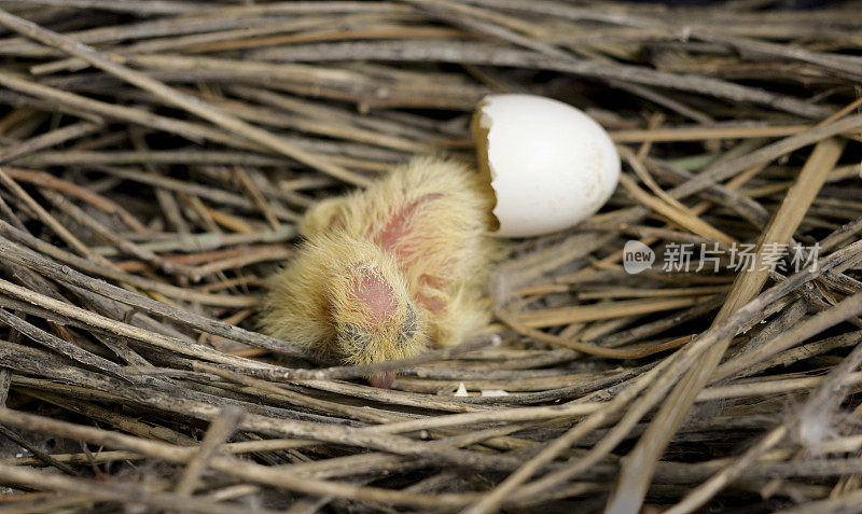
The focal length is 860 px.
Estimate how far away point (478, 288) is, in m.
0.180
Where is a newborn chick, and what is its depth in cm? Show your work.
Pixel: (389, 267)
Edges: (286, 338), (492, 196)
Size in the image = sqrt((492 - 286)^2 + (338 - 196)^2) = 250 px
Real size ≈ 4.8 cm
Depth = focal length * real size / size in the image = 860 * 4.8 / 250 = 16.5 cm
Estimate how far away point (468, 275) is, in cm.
17.4
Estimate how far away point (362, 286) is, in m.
0.152
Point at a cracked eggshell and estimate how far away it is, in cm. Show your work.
Pixel: (542, 163)
Edges: (483, 99), (592, 214)
Size in the image = sqrt((592 - 483)^2 + (214 - 99)^2) = 158 px
Real size ≈ 3.1 cm
Depth = focal length * real size / size in the image = 860 * 3.1 / 158 = 16.9 cm
